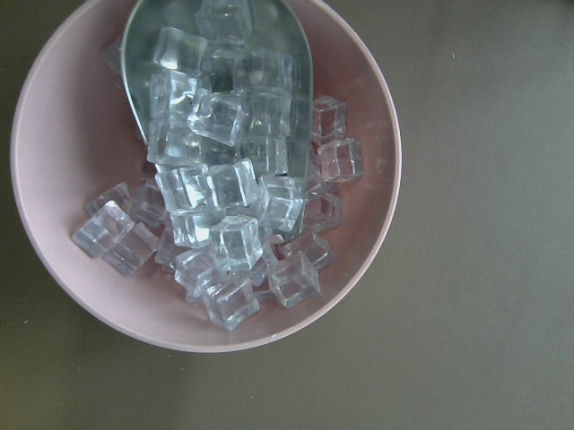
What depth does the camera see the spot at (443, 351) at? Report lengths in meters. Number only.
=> 0.319
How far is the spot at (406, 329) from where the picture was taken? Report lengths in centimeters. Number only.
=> 31.8
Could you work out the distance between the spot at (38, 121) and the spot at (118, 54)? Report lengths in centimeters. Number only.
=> 5.9
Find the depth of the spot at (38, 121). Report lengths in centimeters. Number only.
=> 22.0
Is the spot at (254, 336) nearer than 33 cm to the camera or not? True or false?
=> true
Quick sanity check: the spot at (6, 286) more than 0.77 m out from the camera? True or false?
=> false
